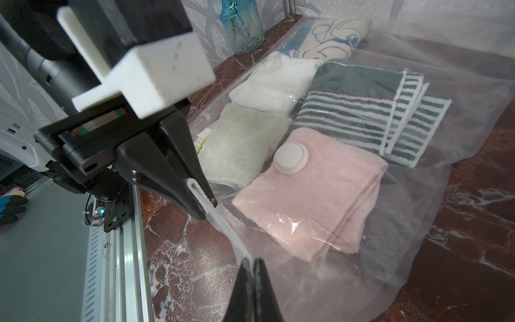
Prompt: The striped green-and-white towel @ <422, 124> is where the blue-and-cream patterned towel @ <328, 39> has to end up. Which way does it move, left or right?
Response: right

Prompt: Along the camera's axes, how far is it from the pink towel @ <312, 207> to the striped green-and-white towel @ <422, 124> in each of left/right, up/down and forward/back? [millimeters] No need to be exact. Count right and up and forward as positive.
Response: [184, 105, 50]

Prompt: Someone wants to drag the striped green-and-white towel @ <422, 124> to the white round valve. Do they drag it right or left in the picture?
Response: left

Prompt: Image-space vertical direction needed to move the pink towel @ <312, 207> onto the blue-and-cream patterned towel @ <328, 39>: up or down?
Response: up

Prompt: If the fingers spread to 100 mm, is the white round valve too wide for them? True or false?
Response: False

